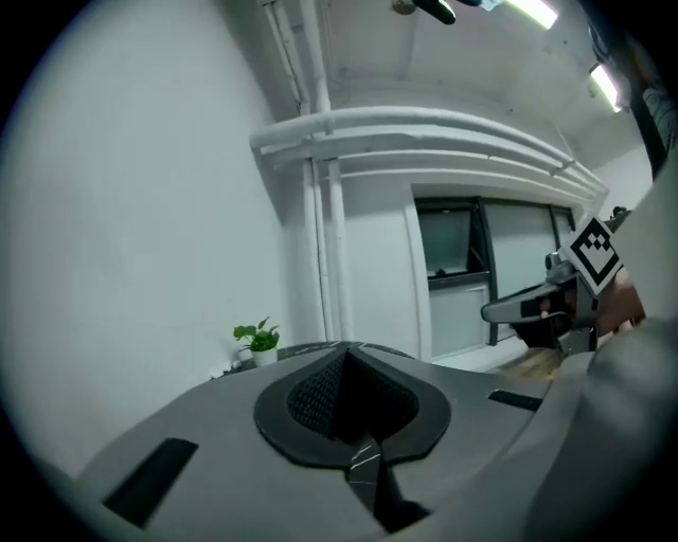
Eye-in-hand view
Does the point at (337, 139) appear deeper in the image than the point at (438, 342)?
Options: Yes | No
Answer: No
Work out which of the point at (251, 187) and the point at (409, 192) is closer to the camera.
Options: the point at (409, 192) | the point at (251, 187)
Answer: the point at (251, 187)
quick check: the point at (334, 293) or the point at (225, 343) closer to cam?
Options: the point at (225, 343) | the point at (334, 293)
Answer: the point at (225, 343)
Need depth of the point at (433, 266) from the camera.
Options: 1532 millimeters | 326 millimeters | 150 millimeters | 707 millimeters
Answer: 1532 millimeters
